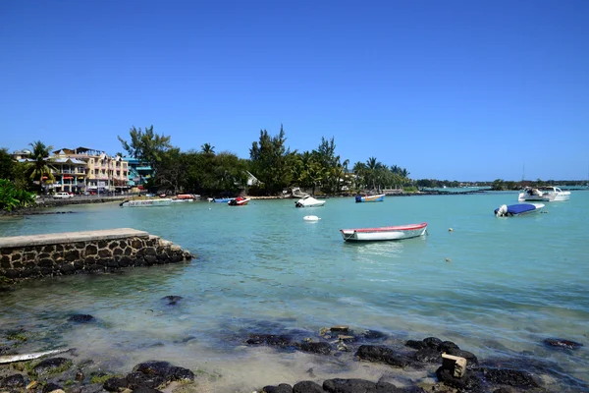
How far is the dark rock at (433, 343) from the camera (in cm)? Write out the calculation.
Edge pixels: (423, 339), (440, 345)
True span ≈ 35.7 cm
Apparent span = √((440 − 423)² + (345 − 339)²) = 18 px
Focal length ≈ 430 px
Distance = focal length × true span / apparent span = 430 × 35.7 / 18 = 852.8 cm
